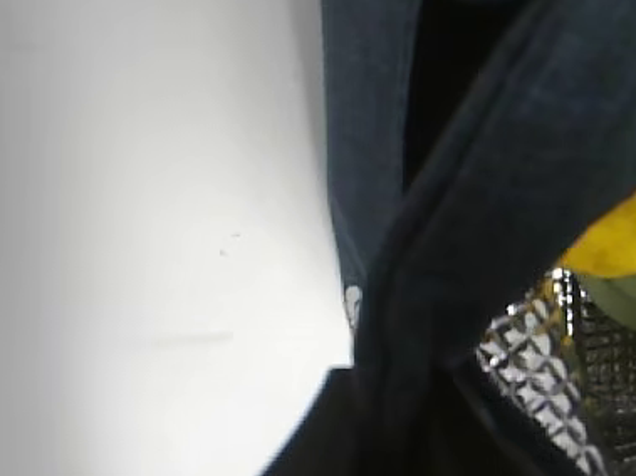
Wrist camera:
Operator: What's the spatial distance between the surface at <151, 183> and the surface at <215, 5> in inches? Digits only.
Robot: 2.5
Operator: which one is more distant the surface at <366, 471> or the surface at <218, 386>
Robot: surface at <218, 386>
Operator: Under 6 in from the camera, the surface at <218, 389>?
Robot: No
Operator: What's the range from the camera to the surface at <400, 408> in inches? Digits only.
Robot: 4.0
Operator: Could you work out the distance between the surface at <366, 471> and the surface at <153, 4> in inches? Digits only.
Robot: 8.4
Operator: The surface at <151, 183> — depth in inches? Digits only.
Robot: 11.0
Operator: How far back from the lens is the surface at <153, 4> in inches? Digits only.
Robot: 10.6
